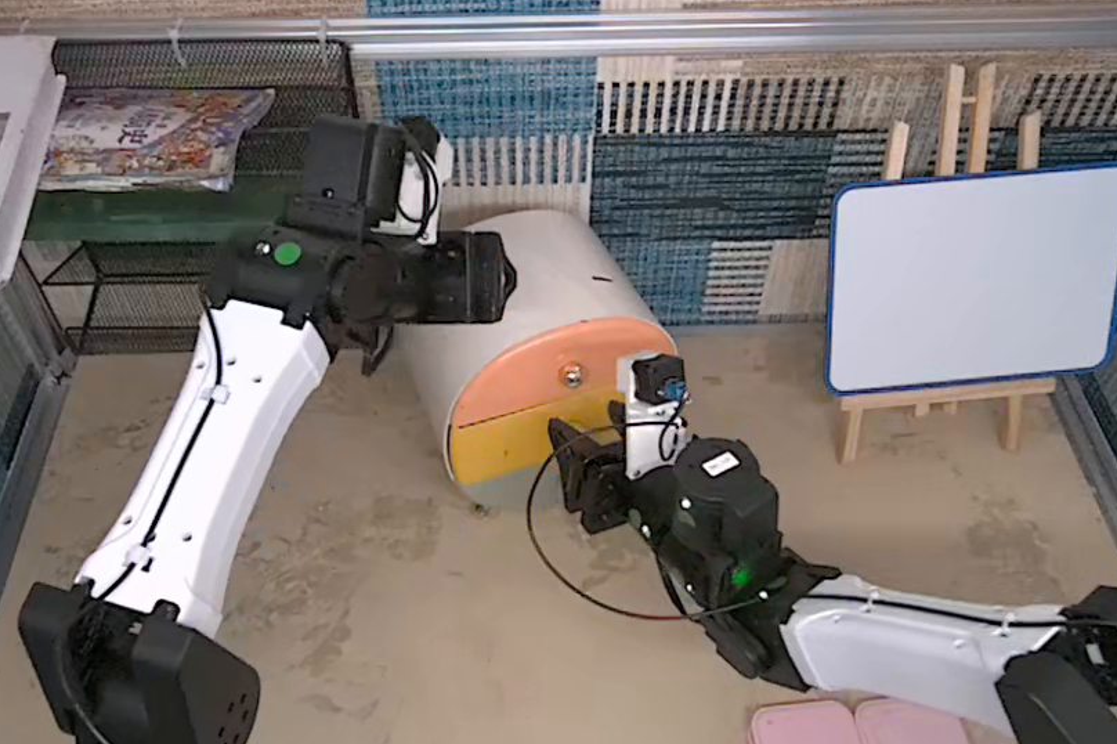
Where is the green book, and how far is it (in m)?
(289, 212), 0.649 m
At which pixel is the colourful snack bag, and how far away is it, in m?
(102, 137), 0.857 m
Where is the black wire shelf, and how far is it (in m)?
(87, 295), 1.168 m
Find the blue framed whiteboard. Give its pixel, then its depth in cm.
(1005, 271), 102.4 cm
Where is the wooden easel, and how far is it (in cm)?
(982, 79), 97.1 cm
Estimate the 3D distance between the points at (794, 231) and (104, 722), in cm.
89.4
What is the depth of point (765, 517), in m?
0.690
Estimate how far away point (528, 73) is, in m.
1.016
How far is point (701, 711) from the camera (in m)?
0.936
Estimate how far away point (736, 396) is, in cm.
122.4
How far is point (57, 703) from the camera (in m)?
0.551
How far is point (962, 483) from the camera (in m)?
1.091
